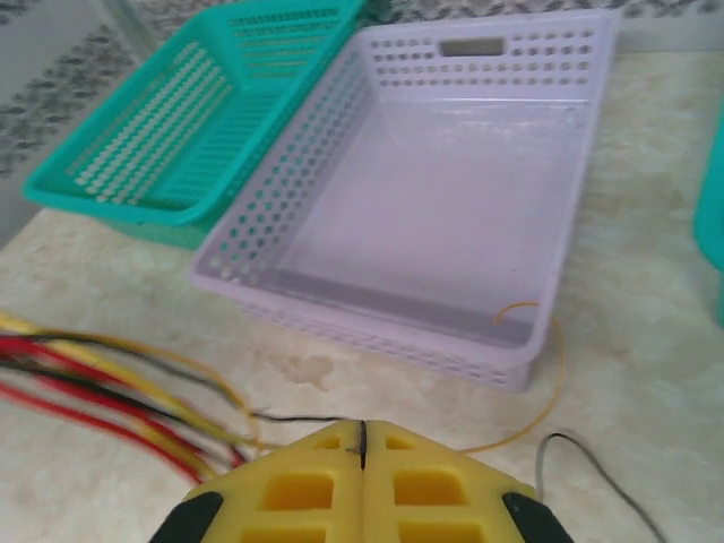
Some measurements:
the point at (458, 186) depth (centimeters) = 41.4
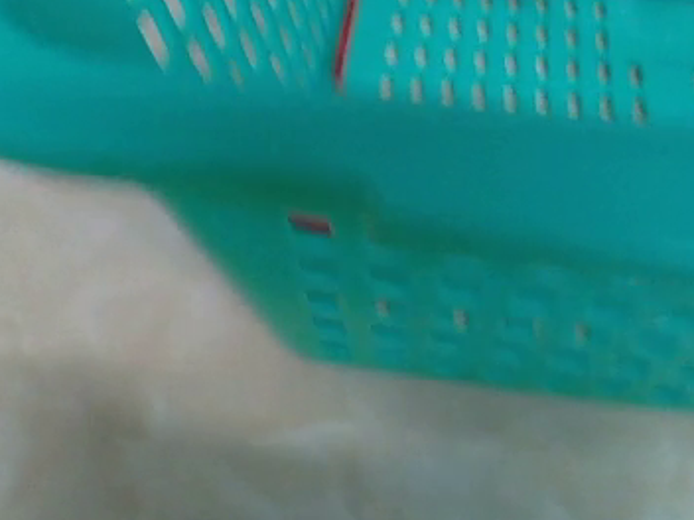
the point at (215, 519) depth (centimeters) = 15.3
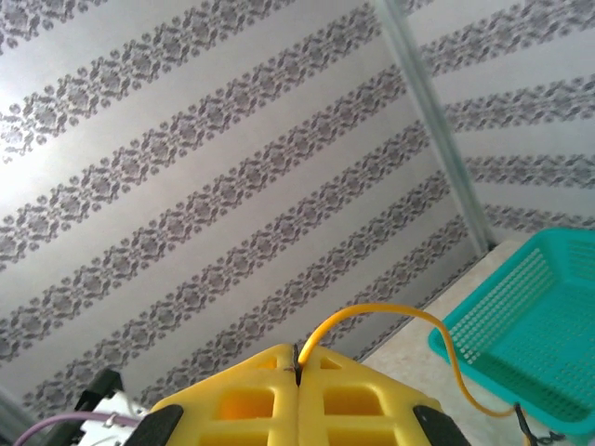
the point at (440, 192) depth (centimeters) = 89.4
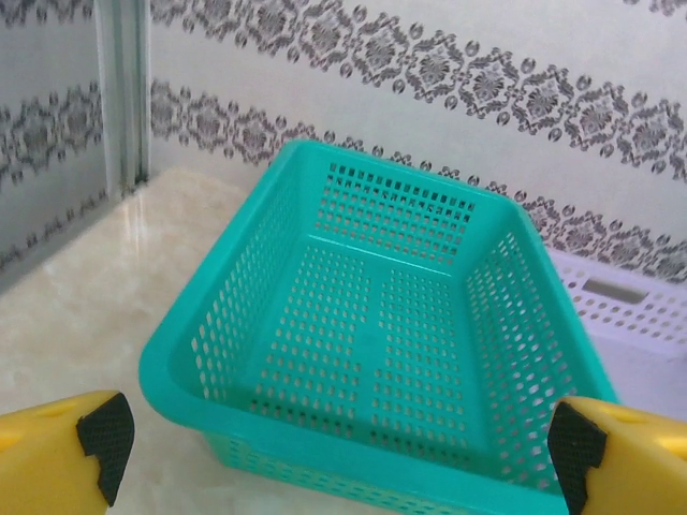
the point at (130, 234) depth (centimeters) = 42.7
